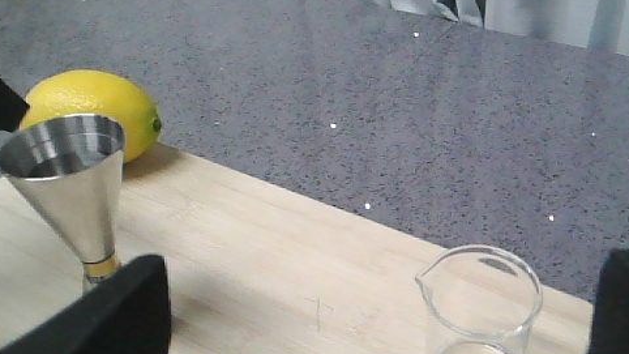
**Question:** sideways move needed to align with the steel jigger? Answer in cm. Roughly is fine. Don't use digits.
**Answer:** left thirteen centimetres

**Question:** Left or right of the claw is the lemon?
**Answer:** left

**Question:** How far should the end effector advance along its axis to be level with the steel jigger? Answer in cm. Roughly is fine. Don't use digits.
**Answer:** fourteen centimetres

